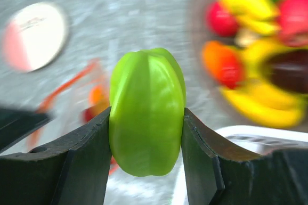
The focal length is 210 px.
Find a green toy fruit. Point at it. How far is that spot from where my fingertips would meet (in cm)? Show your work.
Where the fingertips would meet: at (147, 112), depth ≈ 14.9 cm
Green toy fruit: at (146, 108), depth ≈ 12.7 cm
Forward = object depth − fingertip depth = 12.7 − 14.9 = -2.2 cm
Right of the fingertips ≈ 0.0 cm
Down from the fingertips ≈ -0.5 cm
Straight-line distance = √(forward² + right² + down²) = √((-2.2)² + 0.0² + (-0.5)²) = 2.3 cm
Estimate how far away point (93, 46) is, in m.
0.56
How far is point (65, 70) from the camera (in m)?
0.56
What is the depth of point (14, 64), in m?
0.59
